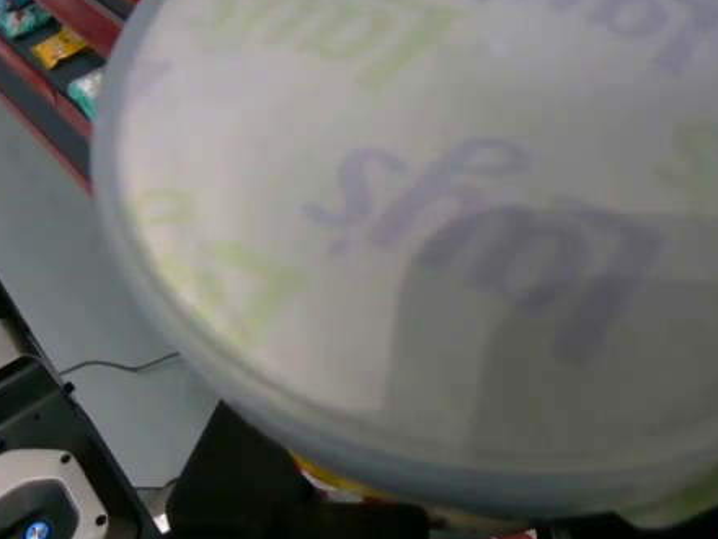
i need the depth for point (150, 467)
1.21 m
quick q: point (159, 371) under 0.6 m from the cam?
No
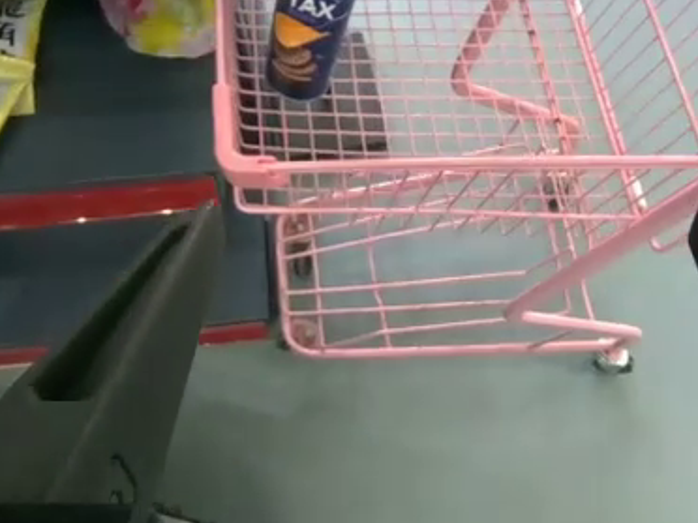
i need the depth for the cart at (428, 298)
1.15 m
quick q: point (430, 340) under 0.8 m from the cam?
No
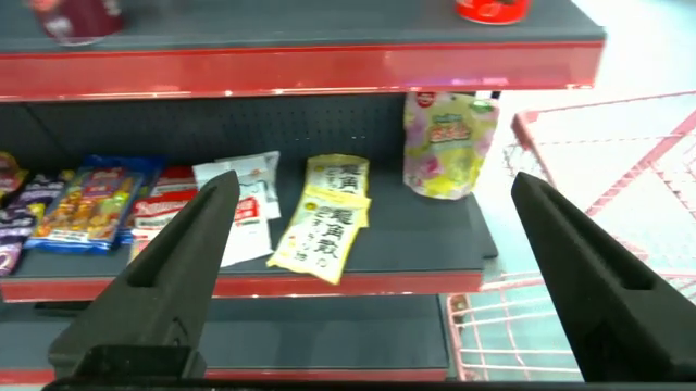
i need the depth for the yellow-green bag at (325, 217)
0.67 m
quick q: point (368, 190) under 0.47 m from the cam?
No
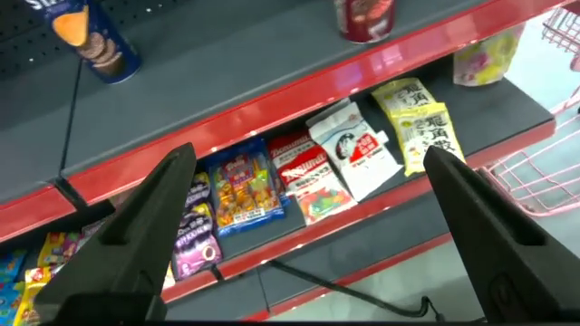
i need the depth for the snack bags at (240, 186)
0.74 m
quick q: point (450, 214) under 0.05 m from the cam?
No
